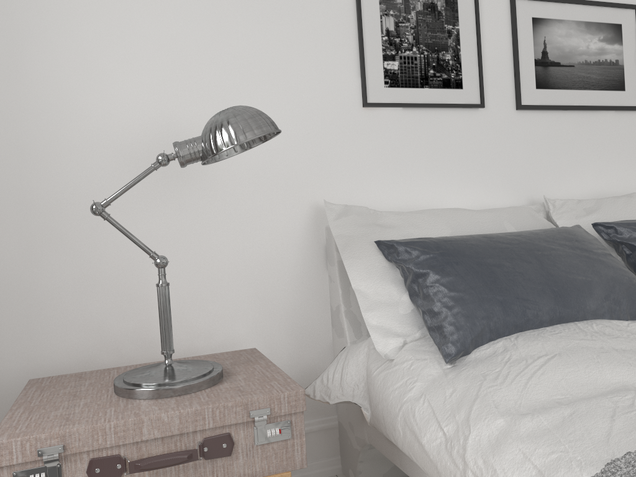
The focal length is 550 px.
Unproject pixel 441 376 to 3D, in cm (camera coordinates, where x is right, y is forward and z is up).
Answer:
(32, 141, -35)

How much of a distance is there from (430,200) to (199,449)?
1373 millimetres

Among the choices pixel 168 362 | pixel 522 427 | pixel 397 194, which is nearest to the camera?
pixel 522 427

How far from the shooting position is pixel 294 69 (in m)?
2.01

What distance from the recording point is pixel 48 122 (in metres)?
1.74

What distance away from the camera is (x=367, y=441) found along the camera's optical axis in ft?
5.92

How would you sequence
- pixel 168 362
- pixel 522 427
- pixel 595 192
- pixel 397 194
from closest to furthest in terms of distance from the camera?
pixel 522 427 < pixel 168 362 < pixel 397 194 < pixel 595 192

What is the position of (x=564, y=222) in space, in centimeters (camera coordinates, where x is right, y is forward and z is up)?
(98, 219, 6)

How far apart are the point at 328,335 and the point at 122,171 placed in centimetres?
93

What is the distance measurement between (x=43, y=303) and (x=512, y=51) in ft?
6.72

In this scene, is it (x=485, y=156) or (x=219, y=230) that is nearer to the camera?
(x=219, y=230)

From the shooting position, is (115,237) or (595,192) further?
(595,192)

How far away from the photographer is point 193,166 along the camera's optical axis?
1890 mm

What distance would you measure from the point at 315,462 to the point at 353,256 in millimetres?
811

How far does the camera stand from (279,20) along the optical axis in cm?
199

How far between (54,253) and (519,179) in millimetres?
1819

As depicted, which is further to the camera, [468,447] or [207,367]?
[207,367]

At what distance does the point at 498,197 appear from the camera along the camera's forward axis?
2.31 metres

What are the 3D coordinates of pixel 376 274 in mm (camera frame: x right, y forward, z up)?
(182, 1726, -114)

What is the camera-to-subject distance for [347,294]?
1949 mm

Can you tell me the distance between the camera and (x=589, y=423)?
3.38ft

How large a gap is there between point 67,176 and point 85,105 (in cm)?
24

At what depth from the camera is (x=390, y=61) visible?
2.13m
